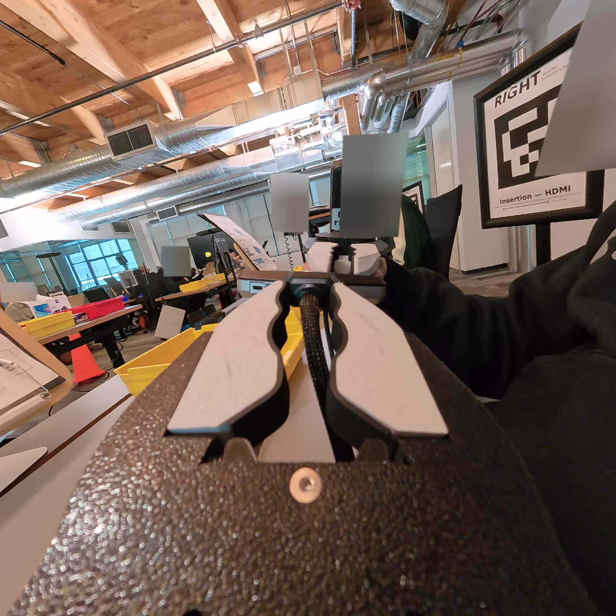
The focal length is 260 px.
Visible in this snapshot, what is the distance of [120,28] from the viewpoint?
2627 mm

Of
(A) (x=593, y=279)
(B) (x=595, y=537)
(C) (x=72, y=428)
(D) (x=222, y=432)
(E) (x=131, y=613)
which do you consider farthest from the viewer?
(C) (x=72, y=428)

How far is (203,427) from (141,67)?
4.581m

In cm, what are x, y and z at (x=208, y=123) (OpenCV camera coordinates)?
(-127.6, -237.0, 331.1)

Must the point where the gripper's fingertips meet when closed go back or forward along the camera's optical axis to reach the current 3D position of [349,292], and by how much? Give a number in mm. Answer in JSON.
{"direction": "back", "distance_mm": 27}

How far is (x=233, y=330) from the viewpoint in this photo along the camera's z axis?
0.093m

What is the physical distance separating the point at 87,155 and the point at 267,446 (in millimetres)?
4956

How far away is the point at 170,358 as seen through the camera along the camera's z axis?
22.40 inches

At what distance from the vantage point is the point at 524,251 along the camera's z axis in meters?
3.196

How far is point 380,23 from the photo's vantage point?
326.6cm

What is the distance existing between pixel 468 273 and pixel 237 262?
12.064ft

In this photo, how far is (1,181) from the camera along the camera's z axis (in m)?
3.791

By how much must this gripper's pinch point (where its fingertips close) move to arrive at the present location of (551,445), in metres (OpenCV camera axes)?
(0.184, 0.114, 0.052)

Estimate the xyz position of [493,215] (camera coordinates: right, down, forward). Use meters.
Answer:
(0.469, -0.234, 0.654)

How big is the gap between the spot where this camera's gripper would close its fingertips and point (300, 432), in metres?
0.271

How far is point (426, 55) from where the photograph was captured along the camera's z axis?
2.897m

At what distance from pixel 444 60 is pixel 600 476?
4.017 meters

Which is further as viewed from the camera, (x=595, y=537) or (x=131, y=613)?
(x=595, y=537)

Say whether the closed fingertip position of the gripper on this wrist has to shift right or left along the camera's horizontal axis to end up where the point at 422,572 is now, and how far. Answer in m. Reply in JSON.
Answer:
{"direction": "right", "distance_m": 0.018}

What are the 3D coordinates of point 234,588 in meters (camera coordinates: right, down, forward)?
(-0.011, 0.041, 0.038)

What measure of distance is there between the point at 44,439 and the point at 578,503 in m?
0.747

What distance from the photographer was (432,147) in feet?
14.403

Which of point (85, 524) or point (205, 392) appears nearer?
point (85, 524)

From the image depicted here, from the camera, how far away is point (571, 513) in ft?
0.531

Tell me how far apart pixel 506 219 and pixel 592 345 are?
523 mm

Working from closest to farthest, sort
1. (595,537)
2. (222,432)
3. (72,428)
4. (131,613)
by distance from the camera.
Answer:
(131,613), (222,432), (595,537), (72,428)
